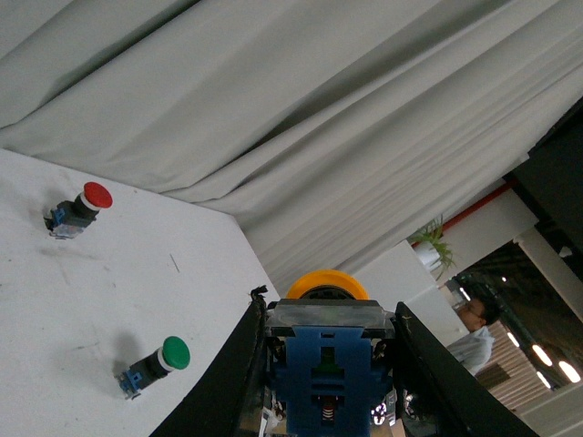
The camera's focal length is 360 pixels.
Operator: In this picture, how far from the camera is the point at (173, 248)?
(a) 0.67 m
(b) 2.06 m
(c) 1.18 m
Robot: (a)
Operator: Which is the far one, the point at (342, 334) or the point at (288, 65)?
(a) the point at (342, 334)
(b) the point at (288, 65)
Robot: (b)
Operator: Range to the point at (107, 238)?
(a) 0.32 m
(b) 0.19 m
(c) 0.12 m
(d) 0.52 m
Robot: (d)
